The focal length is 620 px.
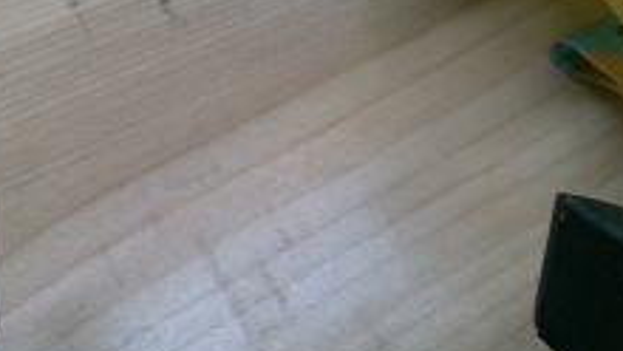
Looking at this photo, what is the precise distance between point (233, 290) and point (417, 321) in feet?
0.12

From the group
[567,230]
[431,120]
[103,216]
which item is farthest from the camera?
[431,120]

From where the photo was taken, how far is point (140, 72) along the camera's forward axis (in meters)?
0.14

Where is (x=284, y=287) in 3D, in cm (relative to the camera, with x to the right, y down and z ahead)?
(-0.6, 2.3, 12.6)

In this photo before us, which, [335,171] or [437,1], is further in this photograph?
[437,1]

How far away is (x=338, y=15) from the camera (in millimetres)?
158

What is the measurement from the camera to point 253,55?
0.493 ft

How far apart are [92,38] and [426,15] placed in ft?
0.27

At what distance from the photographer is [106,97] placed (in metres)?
0.14

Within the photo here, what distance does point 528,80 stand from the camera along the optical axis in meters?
0.15

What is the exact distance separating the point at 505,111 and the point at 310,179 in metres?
0.05

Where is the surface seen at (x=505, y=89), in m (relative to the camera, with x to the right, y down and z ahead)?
(0.044, -0.020, 0.154)

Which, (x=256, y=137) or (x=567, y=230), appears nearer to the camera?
(x=567, y=230)

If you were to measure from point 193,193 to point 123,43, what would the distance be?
4.5cm

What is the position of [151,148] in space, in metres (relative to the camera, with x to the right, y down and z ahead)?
(-0.036, -0.006, 0.136)

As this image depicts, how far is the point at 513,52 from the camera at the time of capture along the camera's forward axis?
6.26 inches

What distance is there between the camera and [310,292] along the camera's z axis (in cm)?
12.6

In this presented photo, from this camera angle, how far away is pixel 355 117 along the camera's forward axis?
146mm

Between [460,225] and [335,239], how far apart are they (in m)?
0.03

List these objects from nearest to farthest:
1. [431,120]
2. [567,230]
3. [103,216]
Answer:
[567,230]
[103,216]
[431,120]

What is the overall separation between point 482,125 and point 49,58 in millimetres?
104

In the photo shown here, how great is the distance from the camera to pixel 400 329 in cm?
12.5

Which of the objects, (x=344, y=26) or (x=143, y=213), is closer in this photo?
(x=143, y=213)
